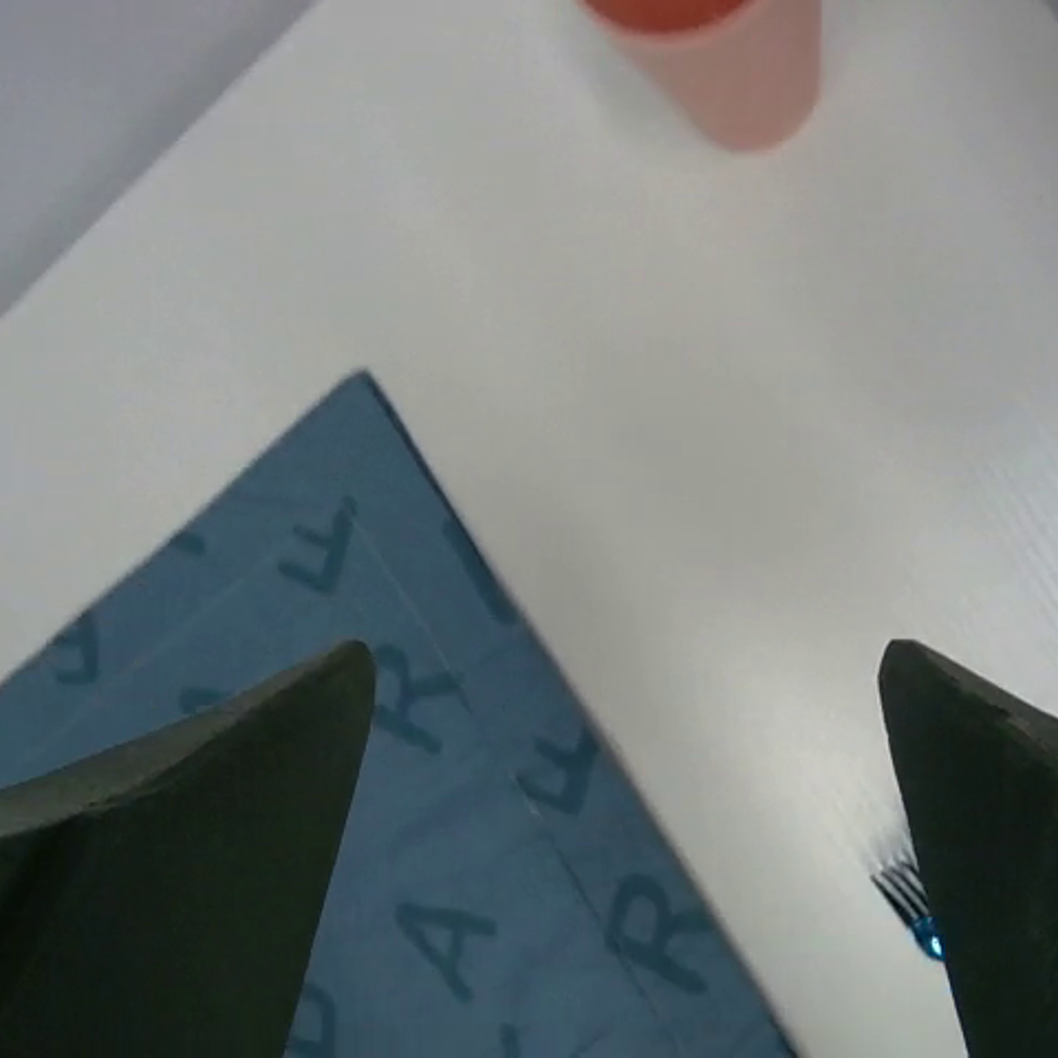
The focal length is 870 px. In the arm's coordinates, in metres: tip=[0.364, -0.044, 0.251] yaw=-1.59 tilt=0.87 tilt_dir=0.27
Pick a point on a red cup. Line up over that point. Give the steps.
Red cup: at (737, 65)
Going straight down, the gripper lands at: (808, 559)
Offset right in the image ≈ -0.014 m
Offset up in the image ≈ 0.174 m
Image right, in the arm's axes = (cos(yaw), sin(yaw)) = (cos(-1.59), sin(-1.59)) = (-0.019, -1.000)
Image up, in the arm's axes = (-sin(yaw), cos(yaw)) = (1.000, -0.019)
Move = offset right × image right + offset up × image up = -0.014 × (-0.019, -1.000) + 0.174 × (1.000, -0.019) = (0.174, 0.011) m
Goal = tip + move = (0.364, -0.044) + (0.174, 0.011) = (0.538, -0.033) m
Distance to move = √(0.174² + 0.011²) = 0.174 m
Already lined up (within 0.02 m)? 0.174 ≥ 0.02, so no
